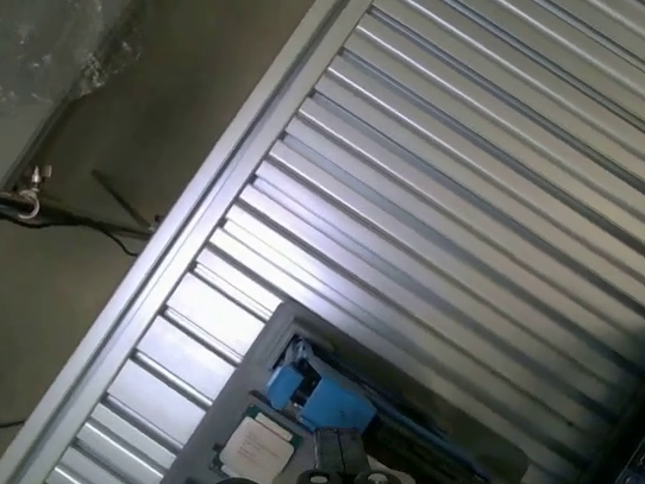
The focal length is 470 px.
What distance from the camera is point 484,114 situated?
36.3 centimetres

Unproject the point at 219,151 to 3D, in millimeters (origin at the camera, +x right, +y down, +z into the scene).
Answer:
(-78, -68, 354)

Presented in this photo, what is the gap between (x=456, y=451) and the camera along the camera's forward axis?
21.9cm

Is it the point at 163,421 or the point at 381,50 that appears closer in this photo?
the point at 163,421

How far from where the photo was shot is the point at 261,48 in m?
1.217

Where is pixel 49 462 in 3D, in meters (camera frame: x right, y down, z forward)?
(-0.202, 0.163, 0.328)

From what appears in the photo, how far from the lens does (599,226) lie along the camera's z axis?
0.357 meters

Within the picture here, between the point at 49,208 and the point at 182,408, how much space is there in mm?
241

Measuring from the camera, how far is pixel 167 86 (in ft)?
3.942

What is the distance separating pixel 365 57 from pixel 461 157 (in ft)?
0.347

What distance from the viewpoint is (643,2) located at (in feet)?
1.233

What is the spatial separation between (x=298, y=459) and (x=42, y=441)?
0.194m

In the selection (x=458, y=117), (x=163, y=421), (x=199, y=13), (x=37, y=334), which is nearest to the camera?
(x=163, y=421)

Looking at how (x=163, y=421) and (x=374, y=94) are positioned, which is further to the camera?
(x=374, y=94)

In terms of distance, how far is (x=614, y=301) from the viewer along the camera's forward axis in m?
0.352

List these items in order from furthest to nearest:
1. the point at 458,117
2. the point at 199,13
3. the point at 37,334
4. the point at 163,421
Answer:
the point at 199,13
the point at 37,334
the point at 458,117
the point at 163,421

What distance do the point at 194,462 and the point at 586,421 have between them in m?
0.287

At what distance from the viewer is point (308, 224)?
352mm

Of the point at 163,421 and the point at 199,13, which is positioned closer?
the point at 163,421

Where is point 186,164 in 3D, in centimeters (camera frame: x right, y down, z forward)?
(-34.5, -19.5, 117.6)

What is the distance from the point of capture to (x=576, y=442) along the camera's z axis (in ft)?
1.126

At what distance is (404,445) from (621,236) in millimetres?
267

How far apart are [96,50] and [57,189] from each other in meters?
0.361
